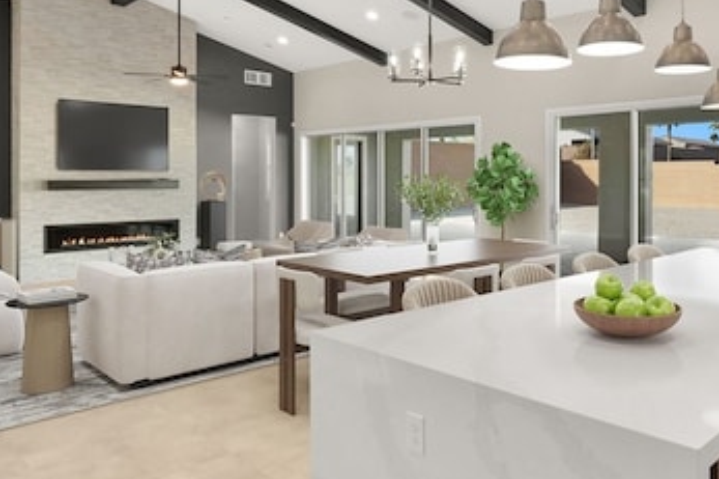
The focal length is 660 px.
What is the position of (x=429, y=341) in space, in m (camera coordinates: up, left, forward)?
(-0.32, -0.23, 2.12)

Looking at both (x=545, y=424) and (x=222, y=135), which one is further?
(x=222, y=135)

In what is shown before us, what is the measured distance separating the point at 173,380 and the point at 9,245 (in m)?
5.36

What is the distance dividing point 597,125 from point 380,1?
3099 mm

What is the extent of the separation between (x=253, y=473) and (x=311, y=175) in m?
8.74

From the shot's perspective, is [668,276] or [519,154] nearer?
[668,276]

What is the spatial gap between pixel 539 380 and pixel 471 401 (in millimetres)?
186

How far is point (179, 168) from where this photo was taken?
10.5 m

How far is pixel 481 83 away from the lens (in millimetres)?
8438

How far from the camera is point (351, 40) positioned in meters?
9.48

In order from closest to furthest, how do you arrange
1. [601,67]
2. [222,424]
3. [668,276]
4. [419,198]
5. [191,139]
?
[668,276], [222,424], [419,198], [601,67], [191,139]

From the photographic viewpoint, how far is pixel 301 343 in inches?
178

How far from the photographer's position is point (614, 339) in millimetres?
2057

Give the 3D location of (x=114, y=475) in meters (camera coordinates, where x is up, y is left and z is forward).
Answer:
(-1.10, 1.12, 3.46)

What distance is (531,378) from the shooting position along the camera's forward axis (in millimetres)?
1704

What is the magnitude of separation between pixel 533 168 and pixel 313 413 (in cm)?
615

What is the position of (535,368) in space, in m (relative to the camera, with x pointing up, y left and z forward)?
(-0.35, -0.49, 1.79)

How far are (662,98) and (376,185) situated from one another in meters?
5.21

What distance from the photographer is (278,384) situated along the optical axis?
458 centimetres

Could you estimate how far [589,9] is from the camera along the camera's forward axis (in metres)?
6.90

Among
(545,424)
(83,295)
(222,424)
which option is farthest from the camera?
(83,295)

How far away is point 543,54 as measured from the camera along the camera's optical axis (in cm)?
242
